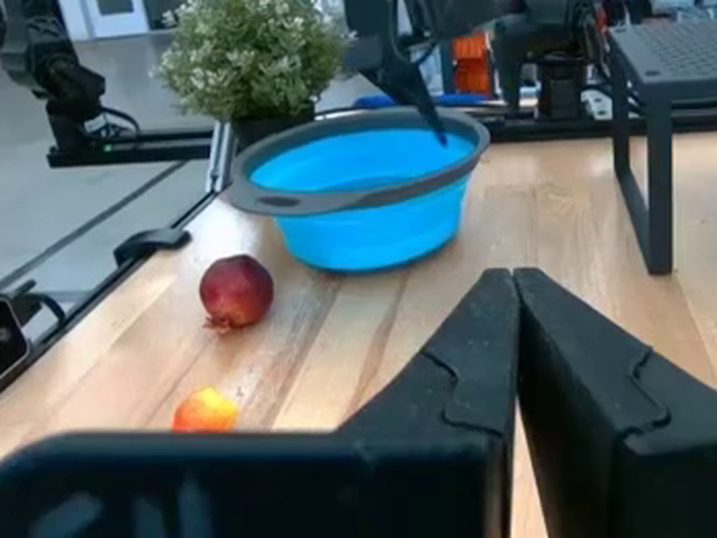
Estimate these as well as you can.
the fruit at pixel [237, 287] broader than 0.07 m
(A) Yes
(B) No
-> B
From where this photo was taken, how far away is the fruit at pixel [237, 287]?
(A) 0.783 m
(B) 0.432 m
(C) 1.421 m
(D) 0.238 m
-> B
The fruit at pixel [237, 287] from the blue bowl at pixel [373, 227], distance?
(A) 0.158 m
(B) 0.059 m
(C) 0.096 m
(D) 0.259 m
-> C
Estimate depth: the blue bowl at pixel [373, 227].
(A) 0.212 m
(B) 0.454 m
-> B
